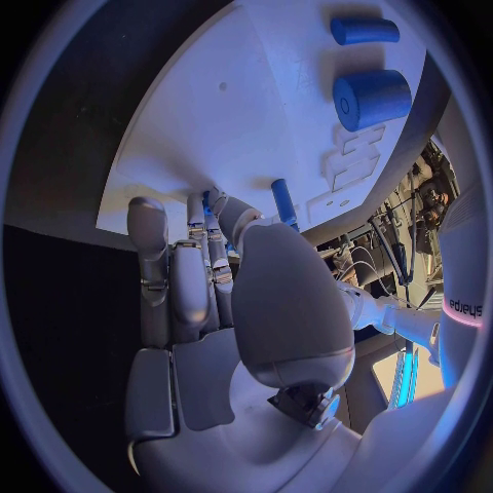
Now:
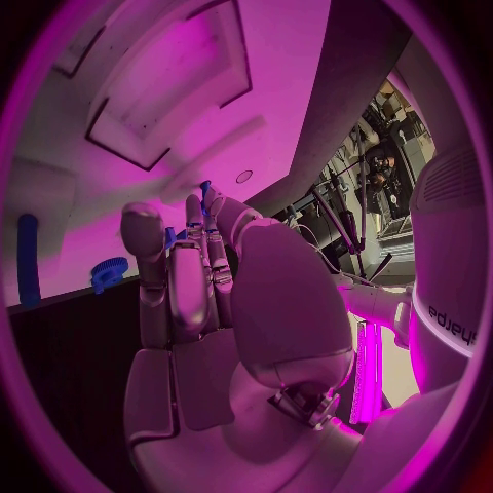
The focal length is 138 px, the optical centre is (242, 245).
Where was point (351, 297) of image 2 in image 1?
[397, 317]
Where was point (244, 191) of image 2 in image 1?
[337, 212]
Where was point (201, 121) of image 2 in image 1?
[353, 180]
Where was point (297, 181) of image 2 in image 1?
[363, 211]
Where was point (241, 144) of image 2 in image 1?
[352, 187]
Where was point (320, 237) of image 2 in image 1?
[371, 270]
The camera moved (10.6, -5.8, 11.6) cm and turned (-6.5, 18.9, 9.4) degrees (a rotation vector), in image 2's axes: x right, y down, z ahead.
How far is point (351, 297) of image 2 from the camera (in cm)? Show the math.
Match in image 1: (397, 317)
Lens distortion: too large to triangulate
Depth by eye ≈ 36.1 cm
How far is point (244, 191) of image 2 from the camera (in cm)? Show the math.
Match in image 1: (337, 212)
Lens distortion: too large to triangulate
Depth by eye ≈ 21.2 cm
